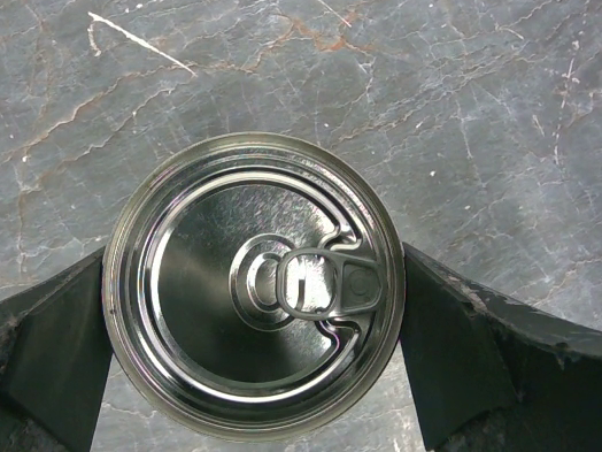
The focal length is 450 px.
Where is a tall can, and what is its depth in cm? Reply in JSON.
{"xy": [253, 289], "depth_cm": 12.6}
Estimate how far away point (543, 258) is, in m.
0.24
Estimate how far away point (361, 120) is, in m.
0.24
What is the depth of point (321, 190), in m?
0.13
